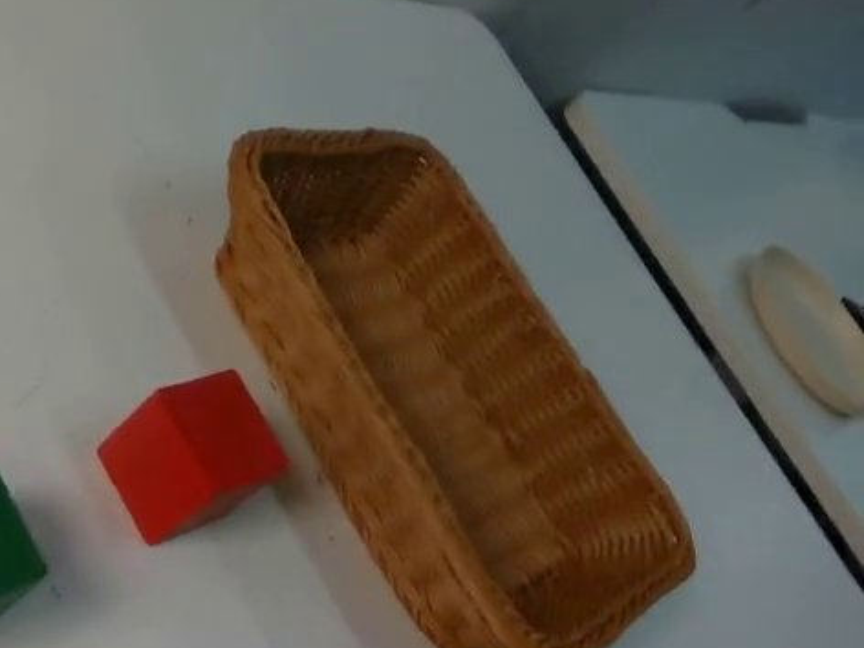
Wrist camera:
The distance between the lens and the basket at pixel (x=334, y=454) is 55.3cm.
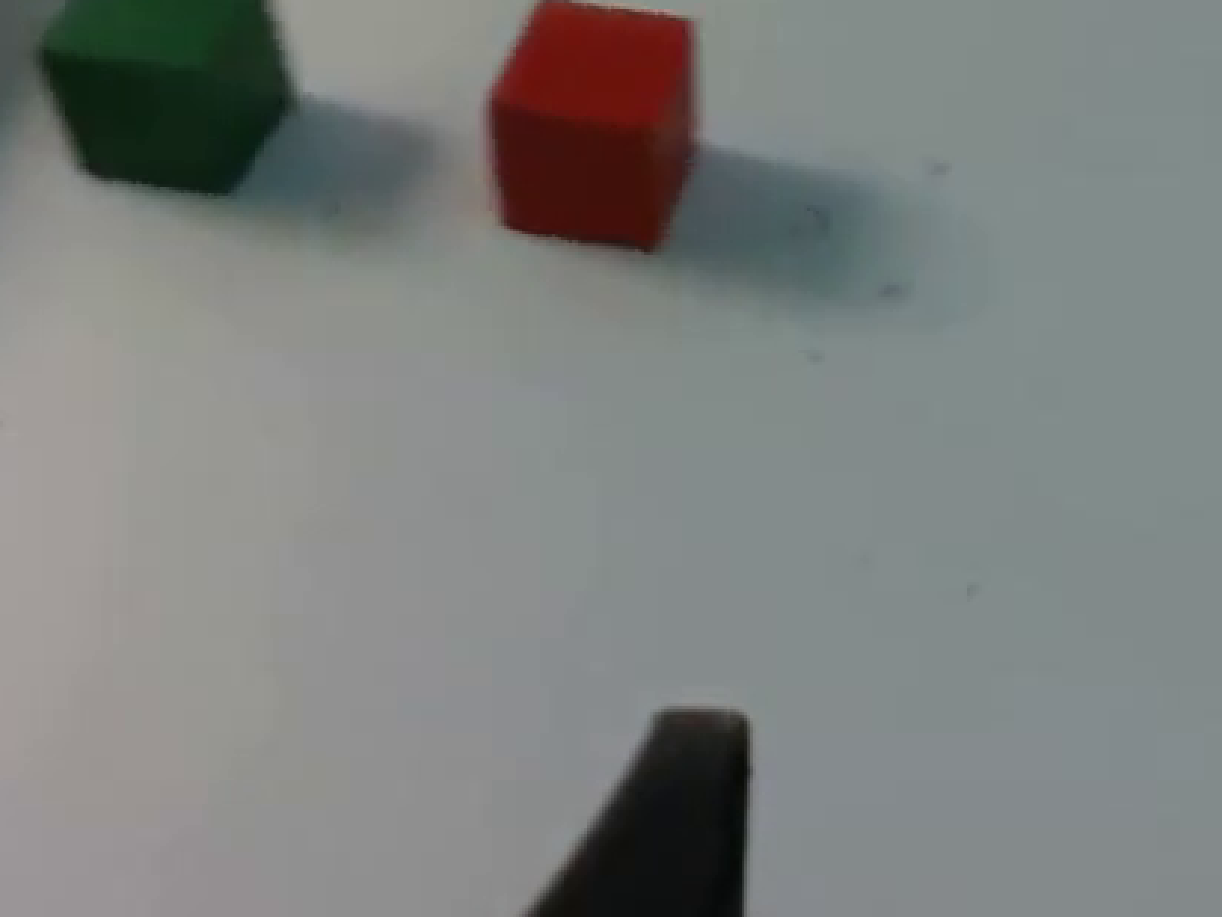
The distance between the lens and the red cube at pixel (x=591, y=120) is 50.6cm.
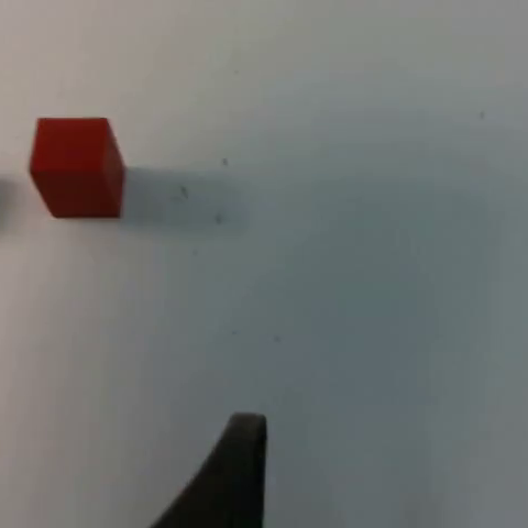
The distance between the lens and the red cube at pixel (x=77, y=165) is 45.3cm.
